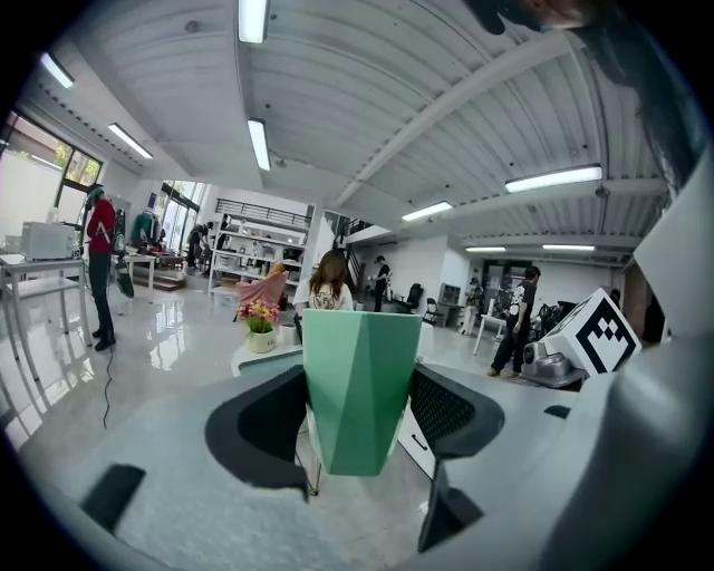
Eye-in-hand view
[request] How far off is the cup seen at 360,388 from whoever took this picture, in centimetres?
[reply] 6.4
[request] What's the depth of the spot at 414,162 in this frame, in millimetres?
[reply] 2161
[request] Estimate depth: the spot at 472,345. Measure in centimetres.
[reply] 311.9
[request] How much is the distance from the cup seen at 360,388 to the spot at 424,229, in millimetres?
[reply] 5294
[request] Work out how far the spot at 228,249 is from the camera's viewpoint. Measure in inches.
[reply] 119.8
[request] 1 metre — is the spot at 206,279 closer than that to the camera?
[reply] no
